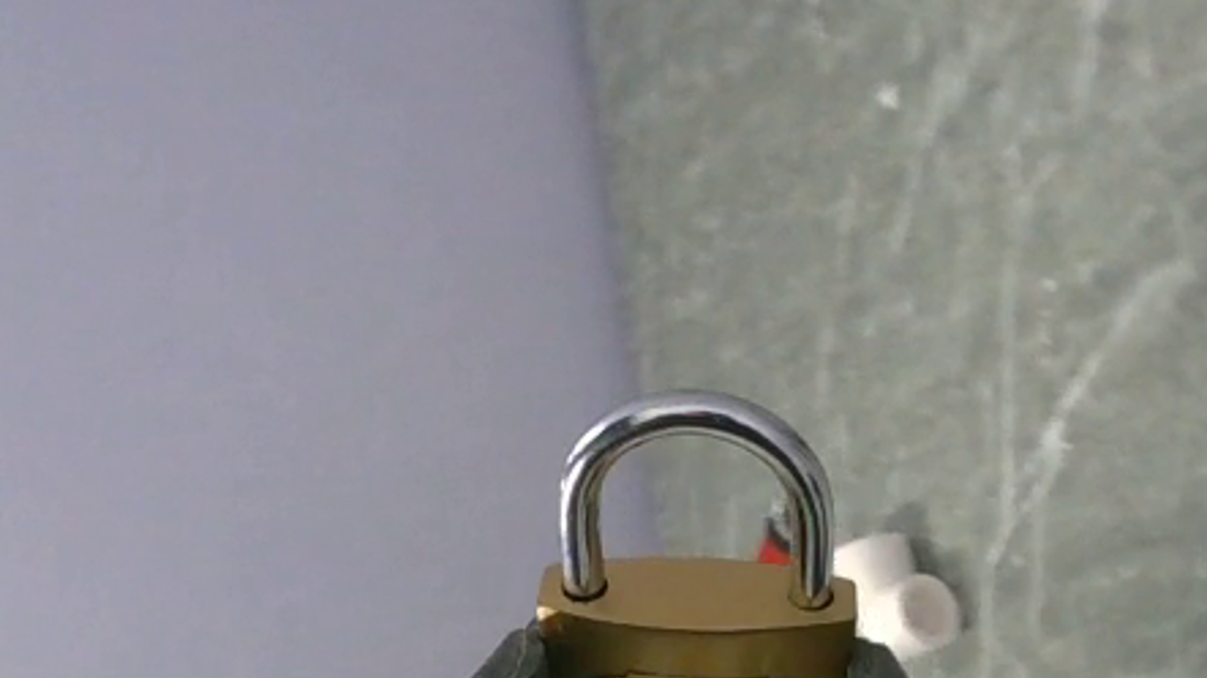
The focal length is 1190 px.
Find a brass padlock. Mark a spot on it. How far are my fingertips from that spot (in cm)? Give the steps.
Where the fingertips would meet: at (708, 663), depth ~ 14.9 cm
Brass padlock: at (696, 641), depth ~ 13.3 cm
Ahead = object depth - fingertip depth = 13.3 - 14.9 = -1.6 cm
Right of the fingertips ~ -0.1 cm
Down from the fingertips ~ -0.4 cm
Total distance = sqrt(ahead**2 + right**2 + down**2) = sqrt((-1.6)**2 + (-0.1)**2 + (-0.4)**2) = 1.7 cm
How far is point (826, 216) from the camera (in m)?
0.589
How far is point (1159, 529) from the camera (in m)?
0.426
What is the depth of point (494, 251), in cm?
80.7
